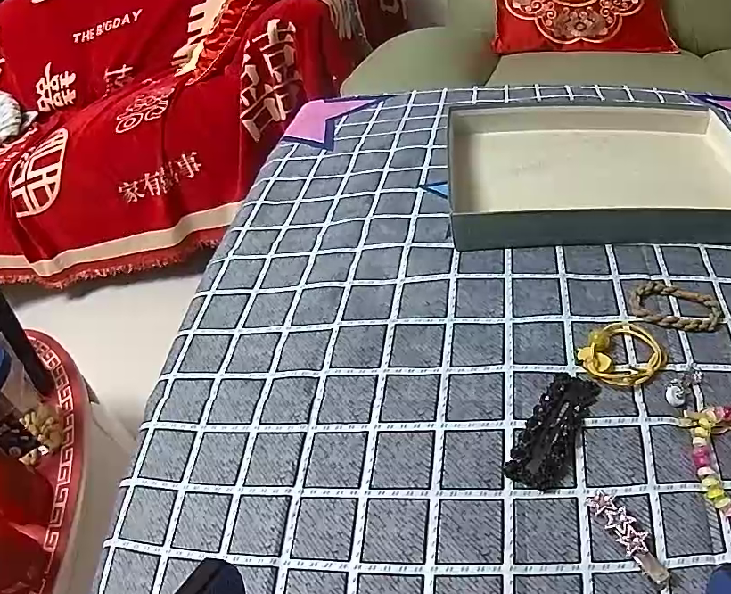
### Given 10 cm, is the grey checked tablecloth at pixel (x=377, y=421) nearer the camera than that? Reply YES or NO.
NO.

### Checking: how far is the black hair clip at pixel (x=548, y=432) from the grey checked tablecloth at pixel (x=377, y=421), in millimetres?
Approximately 102 mm.

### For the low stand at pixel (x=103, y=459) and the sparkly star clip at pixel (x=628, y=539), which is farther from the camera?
The low stand is the farther one.

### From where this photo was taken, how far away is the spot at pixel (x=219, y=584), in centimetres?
Looks like 8.9 cm.

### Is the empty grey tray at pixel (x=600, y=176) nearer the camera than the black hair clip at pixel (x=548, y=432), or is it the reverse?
The black hair clip is closer to the camera.

